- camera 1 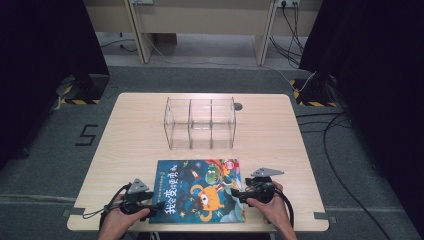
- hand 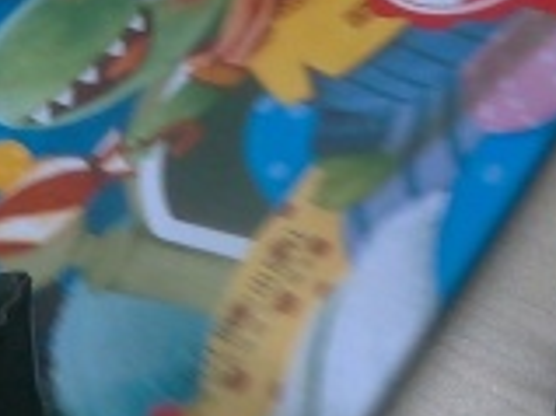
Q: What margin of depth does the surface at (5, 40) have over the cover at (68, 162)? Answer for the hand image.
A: 2.5cm
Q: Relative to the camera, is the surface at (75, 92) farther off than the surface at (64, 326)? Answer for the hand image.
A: yes
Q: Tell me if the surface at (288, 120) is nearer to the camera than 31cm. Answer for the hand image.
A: yes
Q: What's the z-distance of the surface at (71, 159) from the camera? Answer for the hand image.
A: 14.9cm
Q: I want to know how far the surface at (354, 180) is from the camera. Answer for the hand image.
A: 13.2cm
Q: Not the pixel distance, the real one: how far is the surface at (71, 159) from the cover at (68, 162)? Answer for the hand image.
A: 0.1cm
